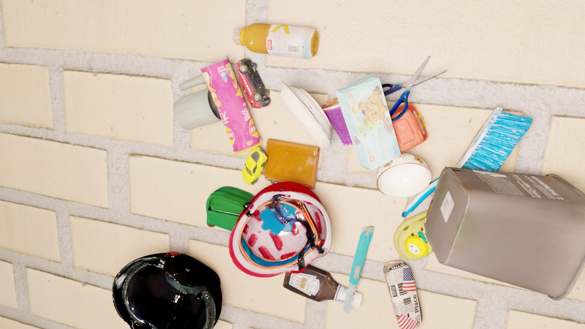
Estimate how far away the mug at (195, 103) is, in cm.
101.8
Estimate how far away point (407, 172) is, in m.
0.869
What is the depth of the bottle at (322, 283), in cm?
104.1
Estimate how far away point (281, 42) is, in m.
0.896
